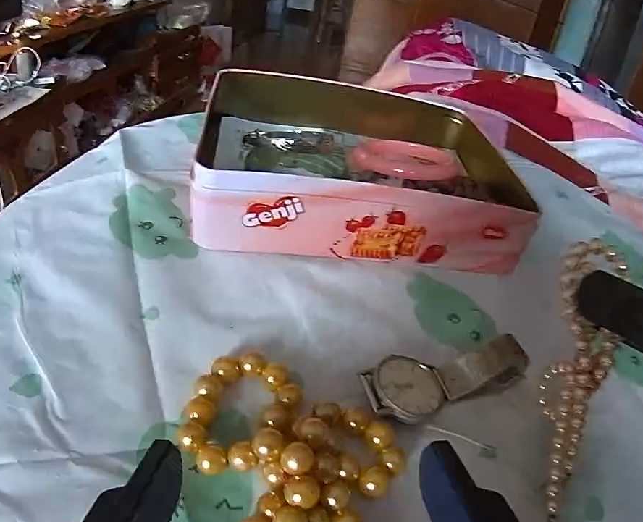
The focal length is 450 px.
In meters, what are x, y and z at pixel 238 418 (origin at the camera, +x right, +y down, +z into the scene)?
(-0.031, 0.058, 0.155)

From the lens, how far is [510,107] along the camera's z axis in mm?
780

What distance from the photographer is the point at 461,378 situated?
181 millimetres

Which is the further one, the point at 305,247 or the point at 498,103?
the point at 498,103

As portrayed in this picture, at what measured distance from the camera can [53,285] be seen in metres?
0.181

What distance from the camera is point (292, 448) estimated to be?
136mm

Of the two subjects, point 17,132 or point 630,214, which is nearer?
point 630,214

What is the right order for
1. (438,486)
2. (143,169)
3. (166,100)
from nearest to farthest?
1. (438,486)
2. (143,169)
3. (166,100)

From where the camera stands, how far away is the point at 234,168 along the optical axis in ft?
0.928

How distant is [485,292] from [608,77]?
11.423 ft

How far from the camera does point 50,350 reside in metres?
0.155

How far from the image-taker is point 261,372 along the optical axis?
17.2 centimetres

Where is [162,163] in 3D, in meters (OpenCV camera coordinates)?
(-0.103, -0.067, 0.277)

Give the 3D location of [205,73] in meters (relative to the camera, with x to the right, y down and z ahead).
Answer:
(-0.600, -1.027, 2.194)

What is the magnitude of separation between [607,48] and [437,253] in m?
3.678

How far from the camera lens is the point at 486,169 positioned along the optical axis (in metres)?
0.310

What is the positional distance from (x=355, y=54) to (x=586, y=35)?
6.489 ft

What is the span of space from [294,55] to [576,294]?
3357 mm

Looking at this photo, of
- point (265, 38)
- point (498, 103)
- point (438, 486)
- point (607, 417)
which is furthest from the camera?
point (265, 38)

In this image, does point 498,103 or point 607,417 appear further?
point 498,103

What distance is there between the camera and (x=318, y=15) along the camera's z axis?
3.671m

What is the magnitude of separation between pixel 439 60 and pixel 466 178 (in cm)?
95.0

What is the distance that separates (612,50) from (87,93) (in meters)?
3.433
